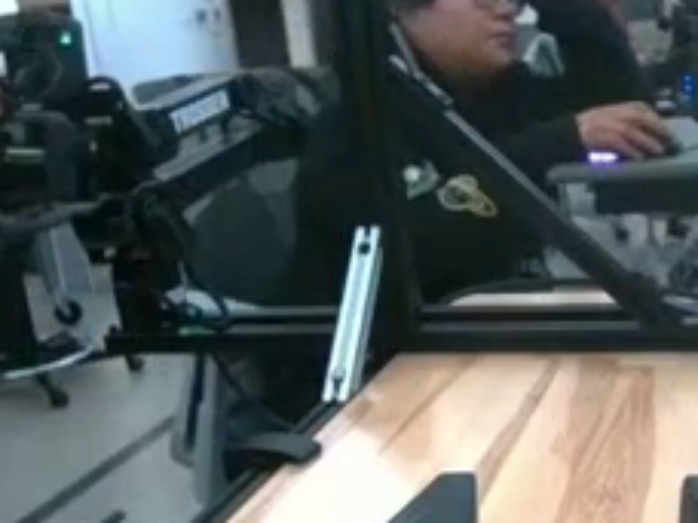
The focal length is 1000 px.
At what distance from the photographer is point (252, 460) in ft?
2.14

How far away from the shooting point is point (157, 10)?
160.56 inches

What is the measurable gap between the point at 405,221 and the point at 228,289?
211 mm

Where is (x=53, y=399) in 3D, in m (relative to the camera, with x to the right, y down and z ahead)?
(-1.007, 0.485, 3.576)

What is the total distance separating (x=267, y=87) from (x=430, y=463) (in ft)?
1.66

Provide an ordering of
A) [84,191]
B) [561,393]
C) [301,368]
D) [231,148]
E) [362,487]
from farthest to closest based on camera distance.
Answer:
[231,148], [84,191], [301,368], [561,393], [362,487]

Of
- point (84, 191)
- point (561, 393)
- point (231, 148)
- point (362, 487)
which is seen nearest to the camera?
point (362, 487)

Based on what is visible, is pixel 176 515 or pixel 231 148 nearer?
pixel 176 515

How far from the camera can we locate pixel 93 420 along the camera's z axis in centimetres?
332.0

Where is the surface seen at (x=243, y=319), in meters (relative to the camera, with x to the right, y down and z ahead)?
(-0.092, 0.054, 0.915)

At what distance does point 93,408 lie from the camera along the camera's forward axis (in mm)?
3423

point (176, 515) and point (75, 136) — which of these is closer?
point (176, 515)

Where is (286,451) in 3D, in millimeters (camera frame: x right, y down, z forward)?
(-38, 122, 641)

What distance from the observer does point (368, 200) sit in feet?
2.65

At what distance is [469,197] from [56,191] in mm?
345

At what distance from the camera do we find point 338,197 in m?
0.82

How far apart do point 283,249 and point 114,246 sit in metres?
0.15

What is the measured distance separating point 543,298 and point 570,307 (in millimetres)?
39

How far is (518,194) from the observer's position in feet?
2.48

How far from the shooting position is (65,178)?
34.38 inches

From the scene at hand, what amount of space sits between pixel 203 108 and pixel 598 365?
0.45 m

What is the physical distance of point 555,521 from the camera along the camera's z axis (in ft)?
1.69

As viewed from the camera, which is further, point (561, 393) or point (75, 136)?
point (75, 136)
